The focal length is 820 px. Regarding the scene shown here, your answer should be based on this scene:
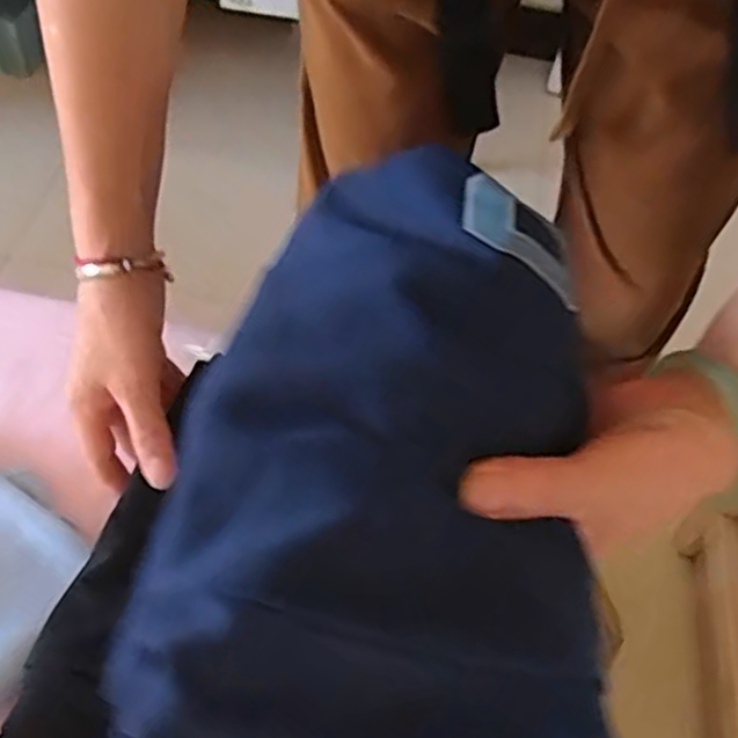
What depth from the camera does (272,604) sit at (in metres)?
0.214

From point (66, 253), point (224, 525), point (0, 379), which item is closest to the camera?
point (224, 525)

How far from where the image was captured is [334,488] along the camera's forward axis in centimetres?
24.3

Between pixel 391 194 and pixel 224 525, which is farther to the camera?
pixel 391 194

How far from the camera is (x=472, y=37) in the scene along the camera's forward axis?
54.2 cm

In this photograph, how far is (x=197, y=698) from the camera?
0.202 metres

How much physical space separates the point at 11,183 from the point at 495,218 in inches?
45.73

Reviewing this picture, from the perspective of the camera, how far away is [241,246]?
5.805 feet

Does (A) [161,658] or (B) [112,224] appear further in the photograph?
(B) [112,224]

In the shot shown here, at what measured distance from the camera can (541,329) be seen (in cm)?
32.7

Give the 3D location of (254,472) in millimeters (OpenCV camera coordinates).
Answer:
(-35, 32, 245)

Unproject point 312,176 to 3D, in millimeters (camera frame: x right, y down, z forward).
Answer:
(-45, -146, 629)

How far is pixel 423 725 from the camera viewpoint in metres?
0.215

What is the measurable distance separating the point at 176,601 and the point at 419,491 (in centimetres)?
8.4

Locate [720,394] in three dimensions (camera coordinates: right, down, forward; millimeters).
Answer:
(135, 10, 330)

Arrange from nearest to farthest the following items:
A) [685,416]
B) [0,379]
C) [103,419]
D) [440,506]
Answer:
1. [440,506]
2. [685,416]
3. [103,419]
4. [0,379]

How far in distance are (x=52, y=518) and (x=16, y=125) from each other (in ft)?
3.604

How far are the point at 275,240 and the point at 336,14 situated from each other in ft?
4.248

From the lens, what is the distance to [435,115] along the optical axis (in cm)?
54.5

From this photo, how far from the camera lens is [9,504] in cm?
45.9

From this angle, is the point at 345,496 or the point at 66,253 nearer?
the point at 345,496

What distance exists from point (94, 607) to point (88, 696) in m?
0.045

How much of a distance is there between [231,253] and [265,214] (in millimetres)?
115
